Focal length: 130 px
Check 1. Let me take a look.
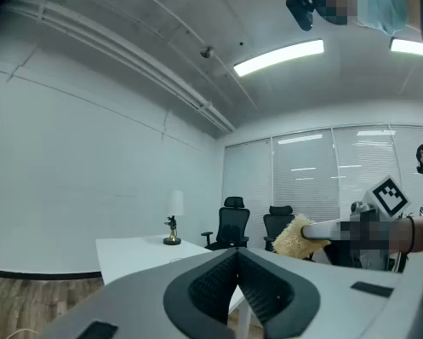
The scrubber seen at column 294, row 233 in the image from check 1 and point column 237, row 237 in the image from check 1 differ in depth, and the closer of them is the scrubber seen at column 294, row 233 in the image from check 1.
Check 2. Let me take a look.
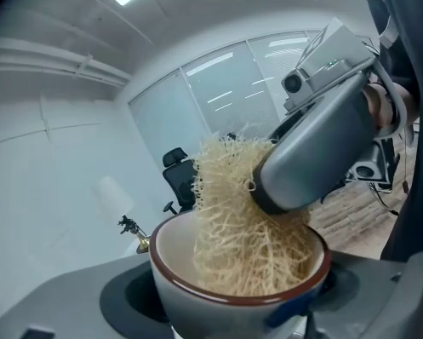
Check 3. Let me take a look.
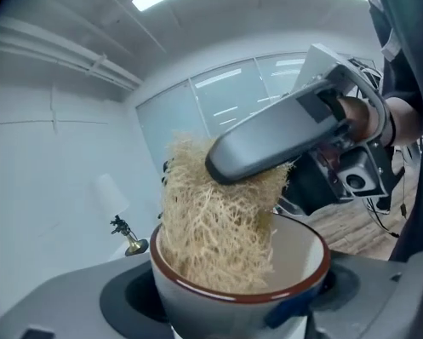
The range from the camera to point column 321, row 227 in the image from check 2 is ninety-nine centimetres.
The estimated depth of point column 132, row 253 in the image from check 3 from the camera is forty-nine centimetres.
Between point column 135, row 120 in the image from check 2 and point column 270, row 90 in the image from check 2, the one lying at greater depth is point column 135, row 120 in the image from check 2.
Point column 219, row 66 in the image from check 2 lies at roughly one hundred seventy-seven centimetres from the camera.
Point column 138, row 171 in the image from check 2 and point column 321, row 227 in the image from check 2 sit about two hundred eighty-one centimetres from each other.
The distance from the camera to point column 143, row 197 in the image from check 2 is two hundred nine centimetres.
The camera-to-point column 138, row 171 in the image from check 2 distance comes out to two hundred nineteen centimetres.
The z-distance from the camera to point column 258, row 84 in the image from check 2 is one hundred seventy-five centimetres.
